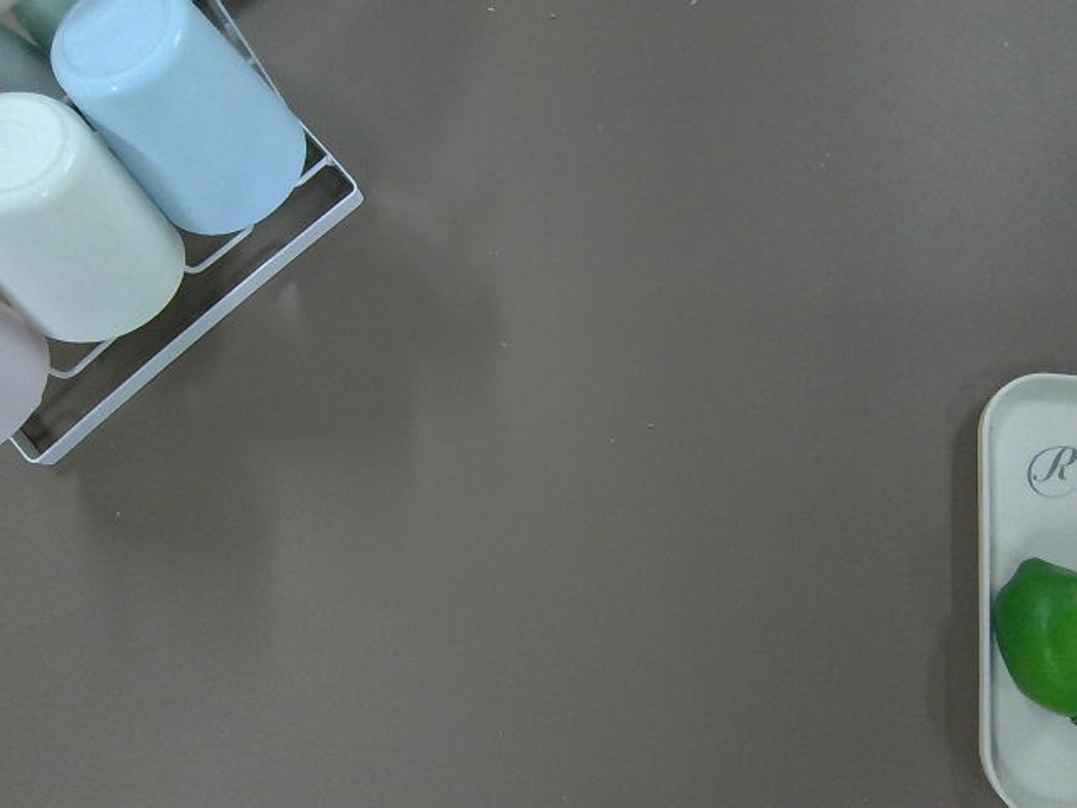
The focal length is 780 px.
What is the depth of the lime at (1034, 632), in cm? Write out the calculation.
Actual span ≈ 6.6 cm
Edge pixels: (1034, 558), (1034, 701)
Span in pixels = 701 − 558 = 143 px
Distance = focal length × actual span ÷ span in pixels = 780 × 6.6 ÷ 143 = 36.0 cm
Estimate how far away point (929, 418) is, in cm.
41.4
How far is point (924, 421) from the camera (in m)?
0.414
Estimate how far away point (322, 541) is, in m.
0.411
